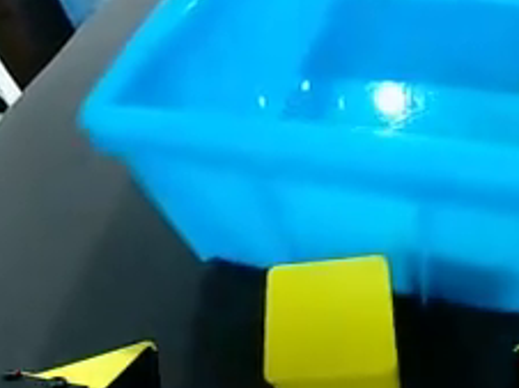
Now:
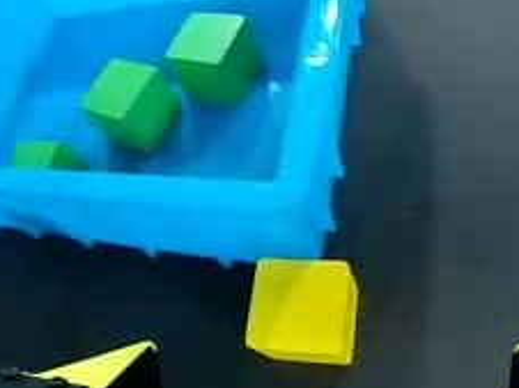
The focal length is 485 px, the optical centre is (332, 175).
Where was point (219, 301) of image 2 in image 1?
out of view
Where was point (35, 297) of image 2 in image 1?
out of view
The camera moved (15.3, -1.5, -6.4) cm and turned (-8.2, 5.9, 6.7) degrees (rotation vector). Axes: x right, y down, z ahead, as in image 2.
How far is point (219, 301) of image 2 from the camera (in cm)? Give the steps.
Same point in image 1: out of view, so can't triangulate
Depth ≈ 18.2 cm
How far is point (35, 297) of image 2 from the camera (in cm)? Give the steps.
Same point in image 1: out of view, so can't triangulate
Depth ≈ 19.3 cm
